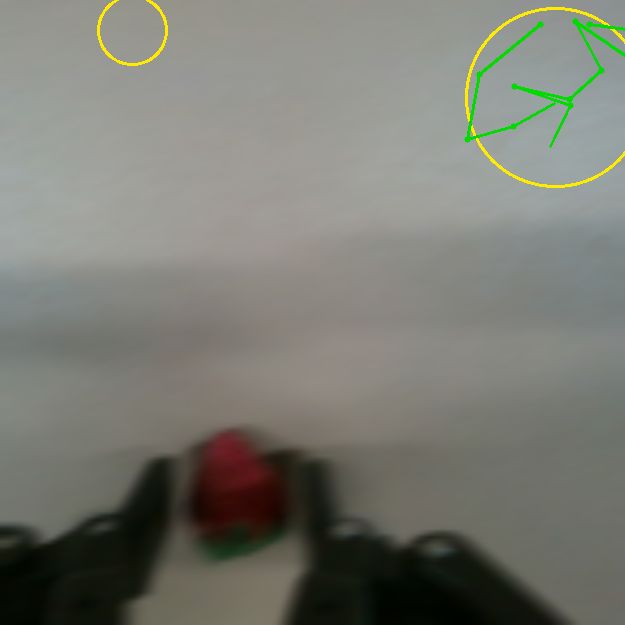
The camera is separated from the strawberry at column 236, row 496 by 142 millimetres.
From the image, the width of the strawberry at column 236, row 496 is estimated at 30 millimetres.
